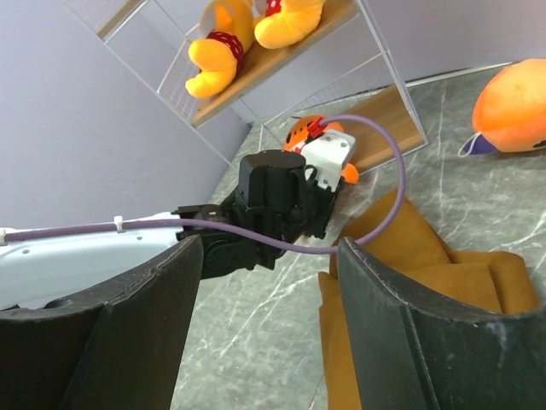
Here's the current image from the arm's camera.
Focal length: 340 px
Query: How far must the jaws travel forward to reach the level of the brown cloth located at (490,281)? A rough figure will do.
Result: 0.07 m.
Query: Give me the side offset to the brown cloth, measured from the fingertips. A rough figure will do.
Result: 0.21 m right.
